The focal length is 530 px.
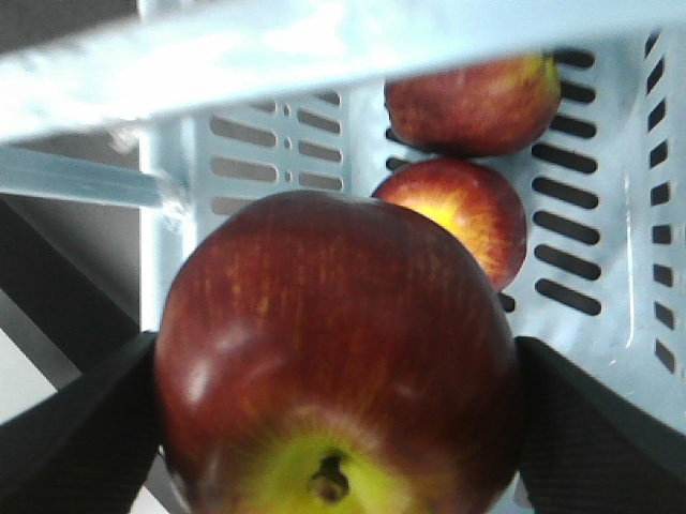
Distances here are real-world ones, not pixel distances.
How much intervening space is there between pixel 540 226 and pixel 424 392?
0.699 ft

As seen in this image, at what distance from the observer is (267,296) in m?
0.089

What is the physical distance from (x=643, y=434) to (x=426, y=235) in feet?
0.154

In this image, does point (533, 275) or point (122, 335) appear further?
point (122, 335)

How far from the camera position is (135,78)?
0.080 m

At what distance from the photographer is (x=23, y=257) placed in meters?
0.409

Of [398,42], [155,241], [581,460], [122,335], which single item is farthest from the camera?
[122,335]

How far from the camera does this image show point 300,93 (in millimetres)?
71

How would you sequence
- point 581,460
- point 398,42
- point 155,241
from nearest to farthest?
point 398,42 < point 581,460 < point 155,241

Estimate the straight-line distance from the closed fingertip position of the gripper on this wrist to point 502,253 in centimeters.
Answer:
13.5

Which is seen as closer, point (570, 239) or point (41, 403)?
point (41, 403)

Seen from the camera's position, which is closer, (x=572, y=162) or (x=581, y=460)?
(x=581, y=460)

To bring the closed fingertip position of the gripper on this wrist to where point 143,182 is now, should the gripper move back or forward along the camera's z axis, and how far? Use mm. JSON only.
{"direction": "forward", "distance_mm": 63}

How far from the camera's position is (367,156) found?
306 mm

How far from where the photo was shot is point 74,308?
1.265ft

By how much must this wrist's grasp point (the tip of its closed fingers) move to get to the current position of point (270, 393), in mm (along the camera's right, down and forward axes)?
(-12, -5, -35)

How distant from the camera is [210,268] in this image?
9.8 centimetres

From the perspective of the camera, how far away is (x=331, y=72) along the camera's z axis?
6.8 cm

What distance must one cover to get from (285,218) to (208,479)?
4.7 centimetres

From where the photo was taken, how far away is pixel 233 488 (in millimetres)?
90

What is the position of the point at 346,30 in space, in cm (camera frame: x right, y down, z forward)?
(0.0, -2.7, 6.7)

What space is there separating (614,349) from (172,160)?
0.733ft

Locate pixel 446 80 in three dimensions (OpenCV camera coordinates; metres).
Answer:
(0.046, -0.075, 0.246)

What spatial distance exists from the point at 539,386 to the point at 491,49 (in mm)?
67

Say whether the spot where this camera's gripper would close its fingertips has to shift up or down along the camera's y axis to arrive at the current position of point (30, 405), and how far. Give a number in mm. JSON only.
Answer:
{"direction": "down", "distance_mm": 100}

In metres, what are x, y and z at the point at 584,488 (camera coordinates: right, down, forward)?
(0.039, 0.041, 0.087)

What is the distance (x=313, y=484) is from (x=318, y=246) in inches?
1.56
